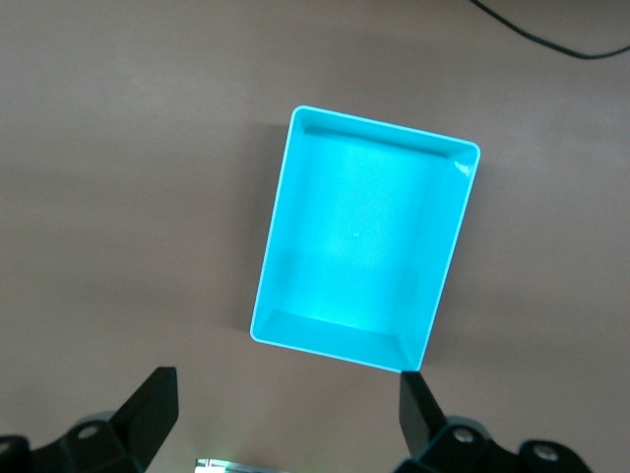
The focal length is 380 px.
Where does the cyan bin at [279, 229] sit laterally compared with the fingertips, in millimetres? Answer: left 39
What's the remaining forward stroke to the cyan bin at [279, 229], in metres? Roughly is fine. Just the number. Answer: 0.38
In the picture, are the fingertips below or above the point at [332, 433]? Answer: above
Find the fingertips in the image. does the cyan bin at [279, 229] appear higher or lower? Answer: higher
